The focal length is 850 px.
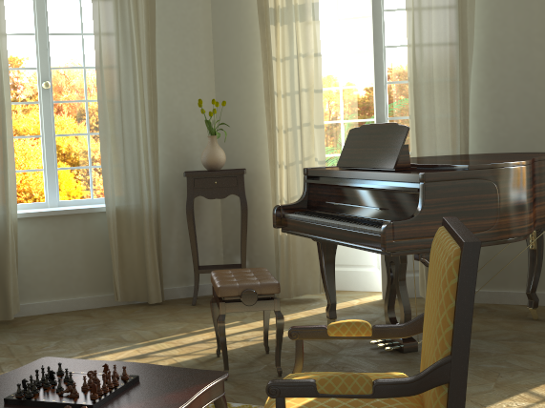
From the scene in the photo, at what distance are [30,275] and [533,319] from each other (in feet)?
12.9

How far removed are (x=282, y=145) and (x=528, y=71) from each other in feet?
6.53

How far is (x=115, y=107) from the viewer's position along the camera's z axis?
6.95m

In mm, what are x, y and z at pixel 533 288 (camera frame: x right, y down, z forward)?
(1829, 594, 6095)

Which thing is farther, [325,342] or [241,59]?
[241,59]

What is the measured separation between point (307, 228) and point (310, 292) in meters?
1.83

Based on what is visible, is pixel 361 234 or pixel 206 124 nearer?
pixel 361 234

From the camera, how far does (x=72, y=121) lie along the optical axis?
23.9ft

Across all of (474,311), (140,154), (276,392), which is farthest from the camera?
(140,154)

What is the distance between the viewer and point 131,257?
7.09 meters

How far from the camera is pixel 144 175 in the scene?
7044 mm

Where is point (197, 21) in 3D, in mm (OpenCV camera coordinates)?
(-658, -1593, 7339)

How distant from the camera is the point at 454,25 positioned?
6.47 m

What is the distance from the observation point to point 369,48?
7221 millimetres

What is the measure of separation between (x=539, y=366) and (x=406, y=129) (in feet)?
5.12

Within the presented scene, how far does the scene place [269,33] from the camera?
23.2 feet

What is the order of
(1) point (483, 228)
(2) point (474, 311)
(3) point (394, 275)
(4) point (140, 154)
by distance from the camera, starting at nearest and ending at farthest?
(1) point (483, 228) < (3) point (394, 275) < (2) point (474, 311) < (4) point (140, 154)

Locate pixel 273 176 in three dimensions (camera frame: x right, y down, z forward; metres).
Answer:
(0.01, -0.23, 7.15)

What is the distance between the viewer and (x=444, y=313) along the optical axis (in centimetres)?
242

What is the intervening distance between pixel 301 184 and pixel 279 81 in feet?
2.87

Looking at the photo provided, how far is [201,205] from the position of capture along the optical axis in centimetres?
746

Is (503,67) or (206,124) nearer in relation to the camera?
(503,67)

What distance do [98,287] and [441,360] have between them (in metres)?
5.13
